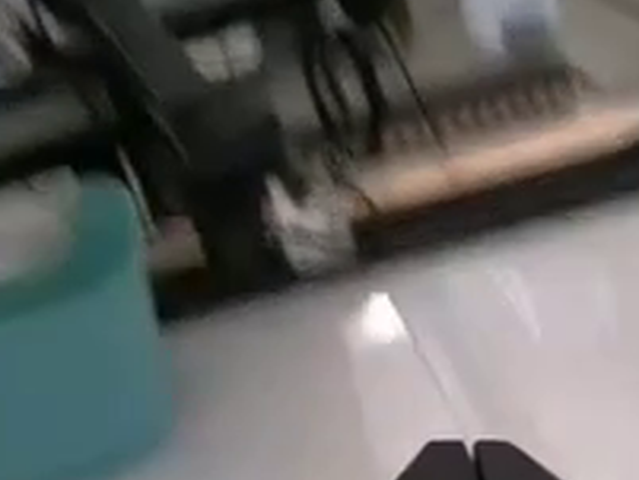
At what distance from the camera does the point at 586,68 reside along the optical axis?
3404mm

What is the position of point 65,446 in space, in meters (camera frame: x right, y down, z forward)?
(-0.146, 0.120, 0.595)

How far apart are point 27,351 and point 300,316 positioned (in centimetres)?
22.1

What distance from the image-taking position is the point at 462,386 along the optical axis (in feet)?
2.005

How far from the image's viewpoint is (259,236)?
78.8 cm

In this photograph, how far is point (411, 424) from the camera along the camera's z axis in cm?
59.0

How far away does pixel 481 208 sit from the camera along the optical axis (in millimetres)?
810

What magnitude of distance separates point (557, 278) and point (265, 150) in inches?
8.94

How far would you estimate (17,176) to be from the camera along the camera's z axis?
1.086m

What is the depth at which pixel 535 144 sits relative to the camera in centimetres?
89.1

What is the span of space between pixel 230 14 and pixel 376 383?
70.0cm

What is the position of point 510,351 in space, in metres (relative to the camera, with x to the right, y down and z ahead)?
(0.119, 0.070, 0.634)

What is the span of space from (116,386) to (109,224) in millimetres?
134

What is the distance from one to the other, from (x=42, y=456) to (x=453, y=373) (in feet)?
0.811

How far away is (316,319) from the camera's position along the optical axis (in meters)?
0.724

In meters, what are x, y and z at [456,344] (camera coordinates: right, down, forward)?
(0.088, 0.068, 0.655)

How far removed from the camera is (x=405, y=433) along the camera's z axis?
0.583m
